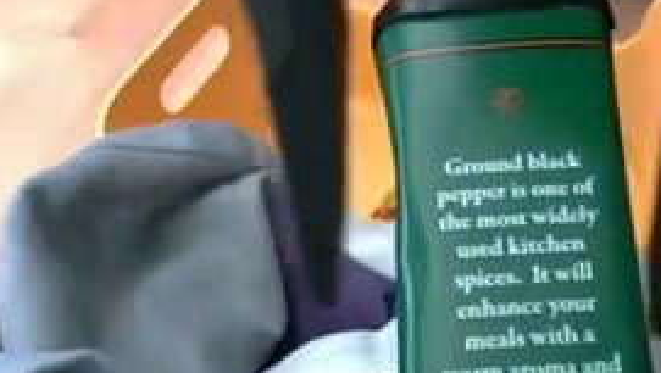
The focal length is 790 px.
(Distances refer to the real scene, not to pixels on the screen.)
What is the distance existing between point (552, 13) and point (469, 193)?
27 mm

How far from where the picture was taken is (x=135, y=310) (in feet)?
0.65

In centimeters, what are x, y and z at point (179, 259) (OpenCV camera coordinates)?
(-3.9, 1.9, 21.2)

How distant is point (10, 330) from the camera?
18.4 centimetres

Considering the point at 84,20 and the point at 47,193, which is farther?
the point at 84,20

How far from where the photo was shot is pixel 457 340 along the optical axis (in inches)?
3.19

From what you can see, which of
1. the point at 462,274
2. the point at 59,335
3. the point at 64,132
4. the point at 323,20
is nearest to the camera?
the point at 462,274

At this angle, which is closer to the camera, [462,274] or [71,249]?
[462,274]

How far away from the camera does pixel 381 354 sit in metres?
0.16

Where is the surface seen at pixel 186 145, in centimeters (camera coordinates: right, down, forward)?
(-3.8, -1.0, 22.0)

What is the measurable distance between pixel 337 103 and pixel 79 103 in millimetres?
353

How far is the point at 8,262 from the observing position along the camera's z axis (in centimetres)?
19.1

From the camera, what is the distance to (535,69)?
0.10 m

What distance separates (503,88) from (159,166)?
137 mm

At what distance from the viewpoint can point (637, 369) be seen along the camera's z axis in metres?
0.08

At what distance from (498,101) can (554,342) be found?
30 millimetres

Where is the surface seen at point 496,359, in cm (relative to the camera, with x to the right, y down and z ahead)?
(1.7, 1.8, 7.9)

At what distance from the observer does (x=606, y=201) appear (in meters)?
0.09

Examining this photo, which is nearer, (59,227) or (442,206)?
(442,206)

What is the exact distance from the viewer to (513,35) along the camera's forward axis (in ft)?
0.32

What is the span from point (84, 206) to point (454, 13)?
0.13 metres

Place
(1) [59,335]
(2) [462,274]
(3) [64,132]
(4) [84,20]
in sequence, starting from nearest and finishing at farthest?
1. (2) [462,274]
2. (1) [59,335]
3. (3) [64,132]
4. (4) [84,20]
